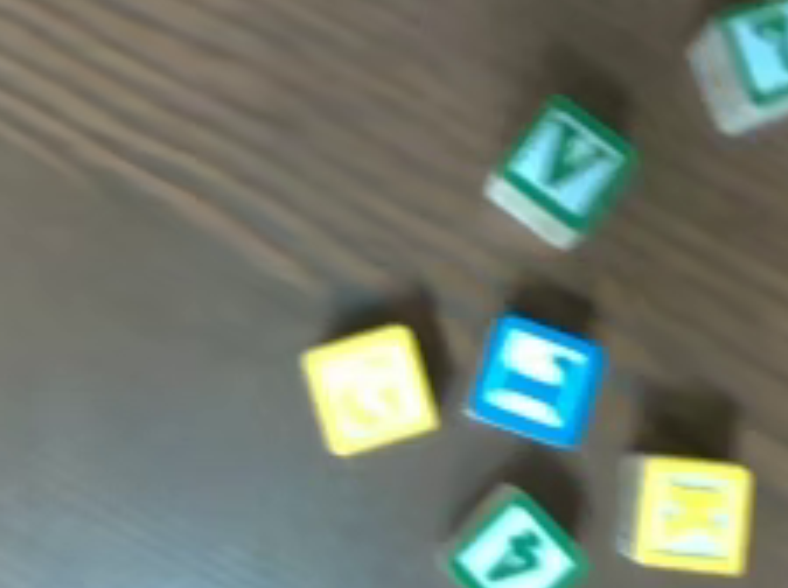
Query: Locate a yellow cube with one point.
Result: (365, 386)
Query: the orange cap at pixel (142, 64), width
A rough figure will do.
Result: No orange cap in this image.
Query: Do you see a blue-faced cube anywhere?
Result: Yes.
